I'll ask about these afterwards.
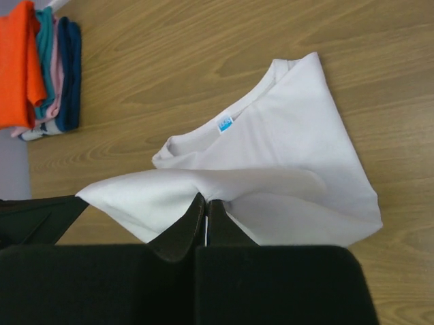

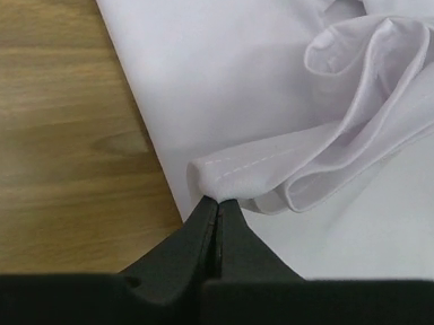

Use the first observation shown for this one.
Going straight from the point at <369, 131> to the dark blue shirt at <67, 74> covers 20 in.
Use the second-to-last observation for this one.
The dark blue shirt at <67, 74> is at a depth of 19 in.
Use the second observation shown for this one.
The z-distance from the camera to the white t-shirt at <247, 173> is 5 in.
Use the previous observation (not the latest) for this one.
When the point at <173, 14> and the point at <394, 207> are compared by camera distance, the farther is the point at <173, 14>.
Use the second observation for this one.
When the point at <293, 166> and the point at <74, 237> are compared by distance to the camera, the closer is the point at <293, 166>.
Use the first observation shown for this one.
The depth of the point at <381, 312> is 10 in.
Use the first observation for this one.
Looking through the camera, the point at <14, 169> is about 26 in away.
